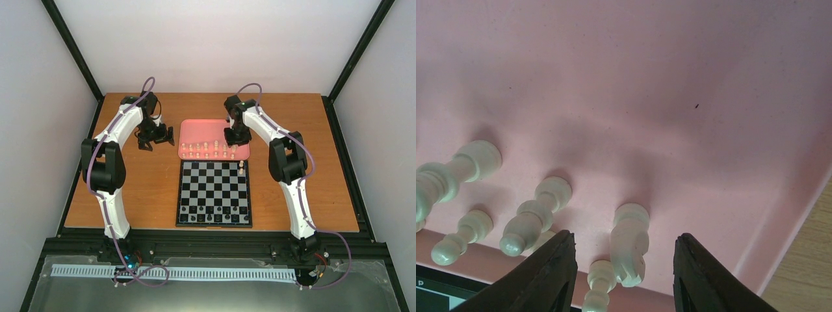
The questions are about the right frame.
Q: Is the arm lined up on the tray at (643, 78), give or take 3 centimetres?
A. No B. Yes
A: A. No
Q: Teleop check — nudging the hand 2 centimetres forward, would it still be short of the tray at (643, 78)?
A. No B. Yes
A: B. Yes
